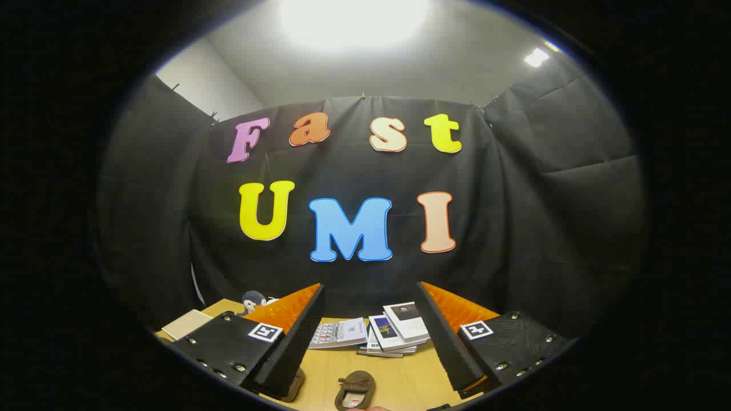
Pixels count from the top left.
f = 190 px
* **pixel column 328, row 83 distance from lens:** 177 centimetres
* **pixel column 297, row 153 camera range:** 85 centimetres
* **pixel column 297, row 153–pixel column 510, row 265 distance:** 121 centimetres
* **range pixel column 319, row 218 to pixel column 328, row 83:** 215 centimetres
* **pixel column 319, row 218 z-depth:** 79 centimetres
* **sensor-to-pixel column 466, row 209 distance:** 78 centimetres
